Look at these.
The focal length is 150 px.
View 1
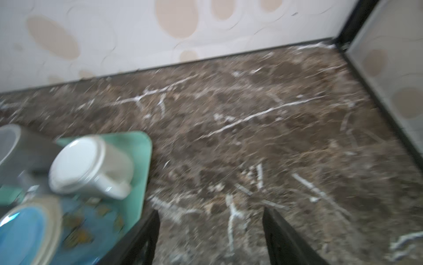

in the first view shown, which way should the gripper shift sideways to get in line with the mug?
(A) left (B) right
A
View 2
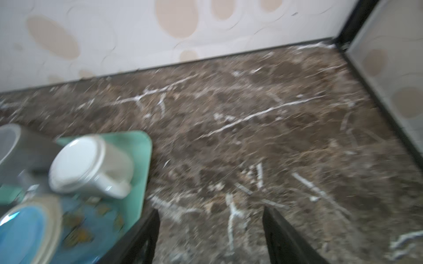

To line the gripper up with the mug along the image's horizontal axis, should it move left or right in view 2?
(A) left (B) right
A
